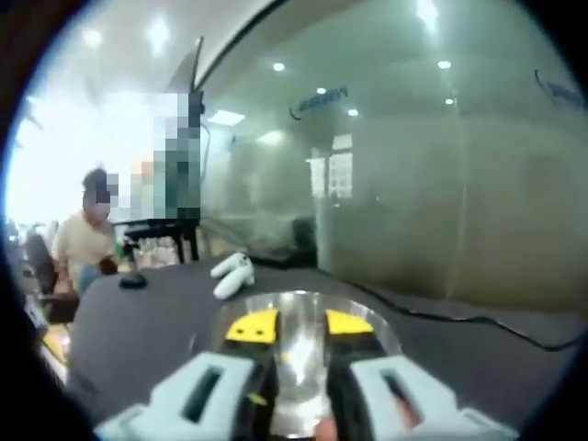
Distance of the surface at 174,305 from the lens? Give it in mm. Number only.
327
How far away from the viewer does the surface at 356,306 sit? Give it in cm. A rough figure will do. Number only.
22
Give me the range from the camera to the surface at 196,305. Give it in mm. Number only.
343
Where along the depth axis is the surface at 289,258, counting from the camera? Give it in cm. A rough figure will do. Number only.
63
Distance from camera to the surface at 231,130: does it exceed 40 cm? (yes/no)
Yes
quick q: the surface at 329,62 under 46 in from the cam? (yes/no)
Yes
